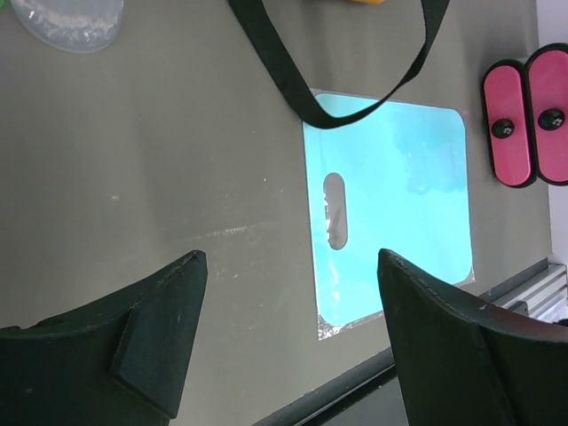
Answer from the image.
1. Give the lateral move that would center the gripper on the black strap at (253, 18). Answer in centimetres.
Left: 3.6 centimetres.
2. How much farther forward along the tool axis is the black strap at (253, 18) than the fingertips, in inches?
10.2 inches.
